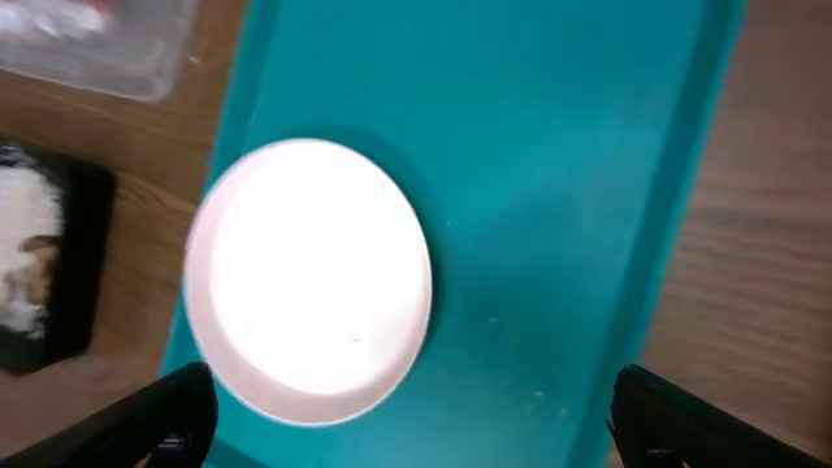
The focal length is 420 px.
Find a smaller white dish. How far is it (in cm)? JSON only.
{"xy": [307, 260], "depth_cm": 29.6}
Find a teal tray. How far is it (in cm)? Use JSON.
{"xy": [524, 105], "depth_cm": 25.3}
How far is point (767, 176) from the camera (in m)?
0.215
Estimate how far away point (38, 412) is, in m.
0.380
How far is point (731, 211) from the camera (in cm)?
22.0
